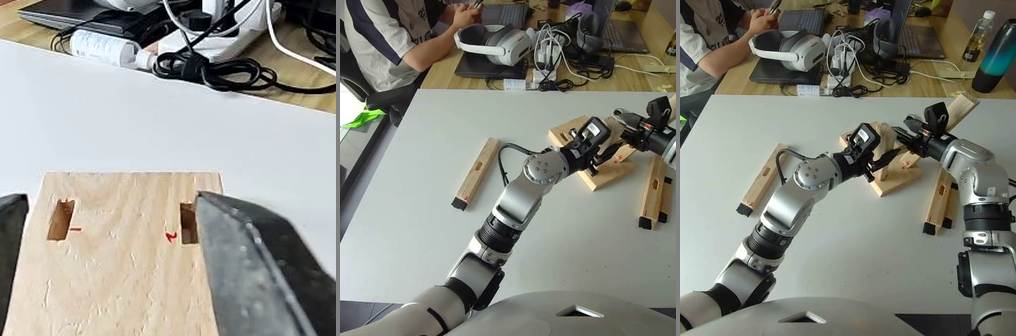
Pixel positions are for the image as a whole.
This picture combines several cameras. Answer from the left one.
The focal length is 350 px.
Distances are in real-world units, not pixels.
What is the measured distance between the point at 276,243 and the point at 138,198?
0.15m

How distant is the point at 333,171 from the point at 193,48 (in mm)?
210

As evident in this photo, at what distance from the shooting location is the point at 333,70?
15.73 inches

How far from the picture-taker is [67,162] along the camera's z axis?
0.29 metres

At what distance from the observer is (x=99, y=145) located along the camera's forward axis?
0.30 m

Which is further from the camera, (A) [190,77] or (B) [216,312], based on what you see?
(A) [190,77]

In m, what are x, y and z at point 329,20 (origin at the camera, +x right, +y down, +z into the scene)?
(0.197, -0.183, 0.485)

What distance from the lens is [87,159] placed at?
0.953 feet

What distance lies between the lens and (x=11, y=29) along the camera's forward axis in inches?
21.57

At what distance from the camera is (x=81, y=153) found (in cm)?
29.7

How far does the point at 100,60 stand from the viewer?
42.4cm

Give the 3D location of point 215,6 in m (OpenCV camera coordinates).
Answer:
(0.056, -0.196, 0.452)

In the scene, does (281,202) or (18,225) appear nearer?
(18,225)

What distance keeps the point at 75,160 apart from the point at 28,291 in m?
0.14

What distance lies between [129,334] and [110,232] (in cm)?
5.8

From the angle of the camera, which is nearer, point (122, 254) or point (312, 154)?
point (122, 254)

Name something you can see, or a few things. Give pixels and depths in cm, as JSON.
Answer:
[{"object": "seat board", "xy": [123, 311], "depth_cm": 15.5}]

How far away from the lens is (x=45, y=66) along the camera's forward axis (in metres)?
0.42
